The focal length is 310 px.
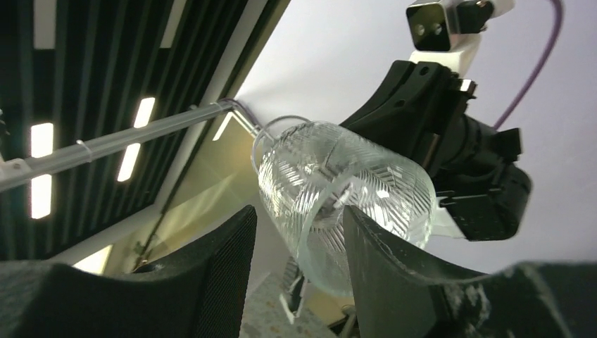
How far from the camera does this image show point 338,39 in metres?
0.76

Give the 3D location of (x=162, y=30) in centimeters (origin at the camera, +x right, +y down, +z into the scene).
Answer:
(-94.2, -96.0, 204.2)

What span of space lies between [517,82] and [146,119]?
2752mm

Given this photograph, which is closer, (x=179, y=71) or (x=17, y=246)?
(x=179, y=71)

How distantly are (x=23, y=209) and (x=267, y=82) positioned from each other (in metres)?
2.78

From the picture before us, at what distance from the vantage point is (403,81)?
0.26 m

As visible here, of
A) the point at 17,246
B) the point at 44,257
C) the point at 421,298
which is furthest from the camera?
the point at 44,257

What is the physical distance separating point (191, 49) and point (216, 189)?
5.898ft

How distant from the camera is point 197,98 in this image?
9.847ft

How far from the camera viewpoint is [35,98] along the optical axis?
176.9 centimetres

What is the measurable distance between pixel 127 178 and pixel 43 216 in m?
0.78

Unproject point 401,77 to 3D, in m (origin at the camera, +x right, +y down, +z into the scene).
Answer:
(0.087, -0.083, 0.265)

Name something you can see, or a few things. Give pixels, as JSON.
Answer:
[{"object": "bowl", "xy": [338, 191]}]

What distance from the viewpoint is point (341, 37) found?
75.2 centimetres

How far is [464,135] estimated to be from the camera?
275 millimetres

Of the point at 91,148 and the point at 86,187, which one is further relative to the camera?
the point at 86,187

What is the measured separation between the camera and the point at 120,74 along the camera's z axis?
6.827 ft

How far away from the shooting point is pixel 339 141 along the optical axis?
0.511 ft
